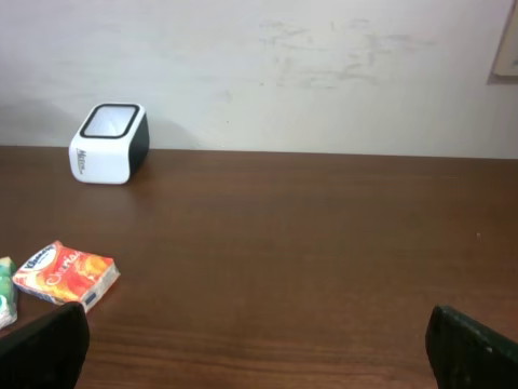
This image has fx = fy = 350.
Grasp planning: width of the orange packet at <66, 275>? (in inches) 2.0
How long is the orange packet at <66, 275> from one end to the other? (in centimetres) 8.1
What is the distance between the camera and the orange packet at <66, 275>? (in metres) 0.310
